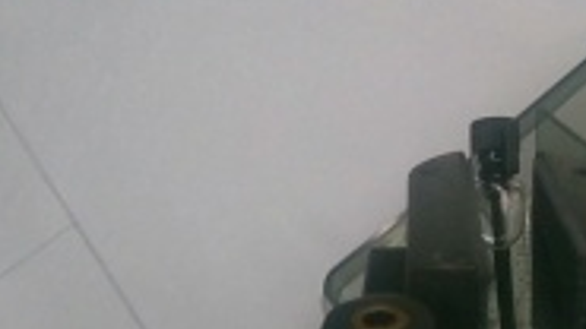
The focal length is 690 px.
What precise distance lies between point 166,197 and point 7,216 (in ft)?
0.167

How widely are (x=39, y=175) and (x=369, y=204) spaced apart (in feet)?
0.356

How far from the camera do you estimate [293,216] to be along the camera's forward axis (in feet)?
0.667

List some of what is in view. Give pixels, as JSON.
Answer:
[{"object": "small black-capped glass vial", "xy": [502, 292]}]

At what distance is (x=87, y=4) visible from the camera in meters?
0.279

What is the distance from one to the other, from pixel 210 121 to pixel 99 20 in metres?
0.071

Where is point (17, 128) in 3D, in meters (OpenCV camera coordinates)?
(-0.089, -0.012, 0.253)

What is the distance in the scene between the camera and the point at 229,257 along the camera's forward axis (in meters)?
0.202

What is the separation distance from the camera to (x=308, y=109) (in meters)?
0.223

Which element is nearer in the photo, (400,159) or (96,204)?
(400,159)

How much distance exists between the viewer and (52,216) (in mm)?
229

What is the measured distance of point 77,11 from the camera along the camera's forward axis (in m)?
0.278

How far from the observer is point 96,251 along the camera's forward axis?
217 mm

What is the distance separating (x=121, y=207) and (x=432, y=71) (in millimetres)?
104

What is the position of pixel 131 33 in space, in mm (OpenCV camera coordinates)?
(-55, -47, 264)

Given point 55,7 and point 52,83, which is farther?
point 55,7

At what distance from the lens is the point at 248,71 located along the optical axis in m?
0.239

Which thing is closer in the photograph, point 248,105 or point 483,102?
point 483,102
